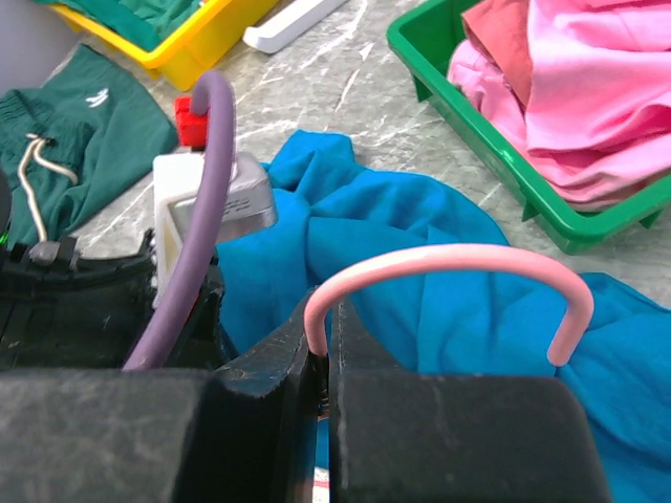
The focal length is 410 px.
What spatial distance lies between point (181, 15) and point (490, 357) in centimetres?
49.6

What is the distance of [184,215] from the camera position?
16.2 centimetres

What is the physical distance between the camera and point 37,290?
170 mm

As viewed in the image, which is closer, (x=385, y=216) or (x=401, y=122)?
(x=385, y=216)

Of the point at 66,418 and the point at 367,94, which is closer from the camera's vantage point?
the point at 66,418

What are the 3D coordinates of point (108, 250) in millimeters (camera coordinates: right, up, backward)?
(-240, -2, -417)

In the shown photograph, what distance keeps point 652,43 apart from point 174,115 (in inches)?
17.96

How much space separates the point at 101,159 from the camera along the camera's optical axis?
0.45m

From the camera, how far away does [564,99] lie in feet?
0.89

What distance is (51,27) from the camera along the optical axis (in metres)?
0.65

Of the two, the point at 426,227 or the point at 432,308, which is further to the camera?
the point at 426,227

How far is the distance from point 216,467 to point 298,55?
49.2 centimetres

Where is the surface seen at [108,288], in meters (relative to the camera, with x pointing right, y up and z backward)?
(-0.108, -0.018, -0.188)

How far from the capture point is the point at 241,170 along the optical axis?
6.72 inches

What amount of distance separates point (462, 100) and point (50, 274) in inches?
10.49

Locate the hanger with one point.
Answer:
[451,260]

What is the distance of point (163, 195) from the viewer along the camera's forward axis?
15.8cm

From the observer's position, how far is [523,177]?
25.2 centimetres
